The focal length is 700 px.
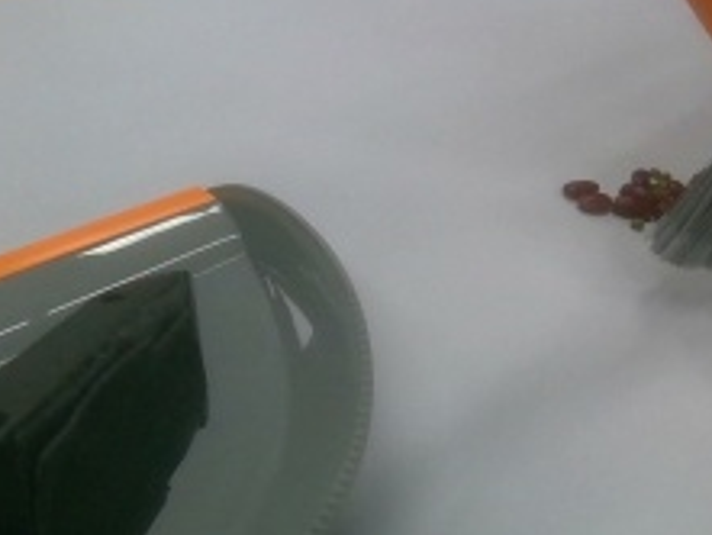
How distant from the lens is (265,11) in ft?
1.205

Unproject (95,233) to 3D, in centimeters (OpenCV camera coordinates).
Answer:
(-8.1, -1.1, 23.3)

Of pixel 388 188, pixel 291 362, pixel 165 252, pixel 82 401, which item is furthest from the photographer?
pixel 388 188

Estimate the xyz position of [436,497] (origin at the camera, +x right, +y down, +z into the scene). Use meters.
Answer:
(0.021, 0.058, 0.176)

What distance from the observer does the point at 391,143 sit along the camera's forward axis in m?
0.288

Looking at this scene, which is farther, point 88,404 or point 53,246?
point 53,246

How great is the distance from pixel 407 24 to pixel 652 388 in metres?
0.244

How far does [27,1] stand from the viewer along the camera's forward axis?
1.168ft

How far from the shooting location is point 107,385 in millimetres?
69

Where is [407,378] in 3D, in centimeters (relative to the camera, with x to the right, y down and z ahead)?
(1.5, 3.2, 20.2)

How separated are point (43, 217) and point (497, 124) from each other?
0.595 feet

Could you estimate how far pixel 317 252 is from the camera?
0.200 m

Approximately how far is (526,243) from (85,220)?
150mm

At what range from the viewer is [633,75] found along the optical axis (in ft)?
1.136

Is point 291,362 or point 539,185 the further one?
point 539,185

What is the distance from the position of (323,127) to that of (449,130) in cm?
5.3

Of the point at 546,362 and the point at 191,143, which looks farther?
the point at 191,143

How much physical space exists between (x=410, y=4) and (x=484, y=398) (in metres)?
0.265

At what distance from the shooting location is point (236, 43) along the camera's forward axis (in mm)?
341

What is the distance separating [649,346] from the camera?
214mm

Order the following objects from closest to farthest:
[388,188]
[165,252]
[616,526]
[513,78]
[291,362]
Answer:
[616,526]
[291,362]
[165,252]
[388,188]
[513,78]

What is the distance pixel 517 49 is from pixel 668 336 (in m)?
0.196

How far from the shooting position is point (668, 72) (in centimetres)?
35.1
